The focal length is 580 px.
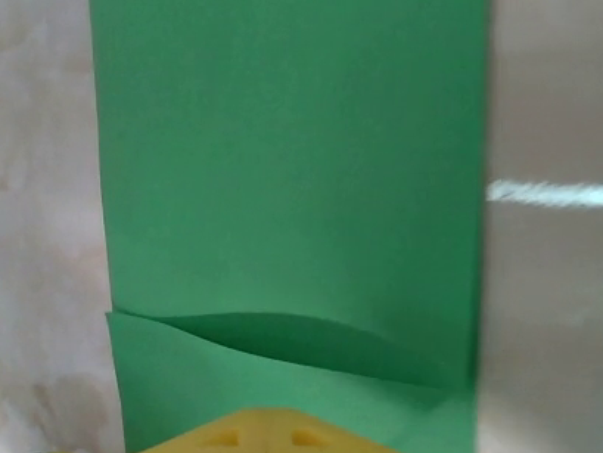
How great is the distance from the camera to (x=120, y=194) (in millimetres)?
149

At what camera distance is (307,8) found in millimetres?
111

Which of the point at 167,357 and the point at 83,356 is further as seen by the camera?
the point at 83,356

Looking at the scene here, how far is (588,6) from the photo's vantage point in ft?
0.28

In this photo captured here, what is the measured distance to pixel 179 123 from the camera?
134 millimetres

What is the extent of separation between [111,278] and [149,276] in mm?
16

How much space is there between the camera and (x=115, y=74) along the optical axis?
144mm

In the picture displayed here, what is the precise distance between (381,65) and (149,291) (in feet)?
0.27

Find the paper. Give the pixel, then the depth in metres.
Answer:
(289, 111), 0.116 metres

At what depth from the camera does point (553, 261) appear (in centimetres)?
9.3

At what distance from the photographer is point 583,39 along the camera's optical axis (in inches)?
3.43

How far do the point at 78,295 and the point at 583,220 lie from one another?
0.13 meters

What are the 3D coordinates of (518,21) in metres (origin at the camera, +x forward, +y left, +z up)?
(0.091, -0.034, 0.032)

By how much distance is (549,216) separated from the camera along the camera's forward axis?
0.09 metres

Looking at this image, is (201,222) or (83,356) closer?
(201,222)

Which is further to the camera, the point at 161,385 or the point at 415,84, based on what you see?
the point at 161,385

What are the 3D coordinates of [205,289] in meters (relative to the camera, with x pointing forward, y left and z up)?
(0.135, 0.023, -0.015)

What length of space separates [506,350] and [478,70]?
0.05 meters
